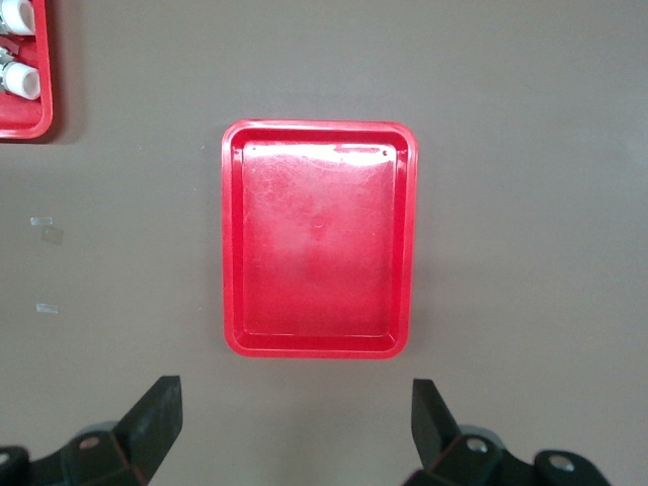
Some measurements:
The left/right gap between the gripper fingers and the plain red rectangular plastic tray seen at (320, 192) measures 0.006 m right.
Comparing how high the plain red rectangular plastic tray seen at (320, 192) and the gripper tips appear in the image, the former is higher.
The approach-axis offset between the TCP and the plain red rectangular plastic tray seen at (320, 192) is 0.410 m.
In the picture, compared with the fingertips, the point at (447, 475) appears lower.
